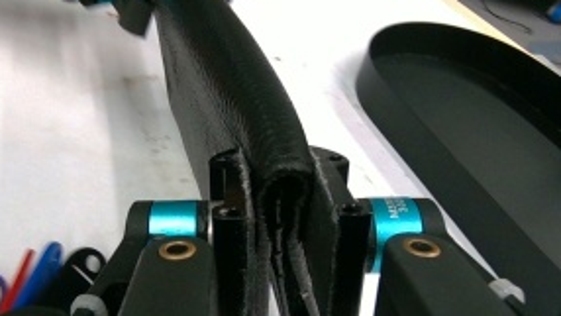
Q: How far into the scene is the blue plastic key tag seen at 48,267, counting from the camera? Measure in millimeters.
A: 169 mm
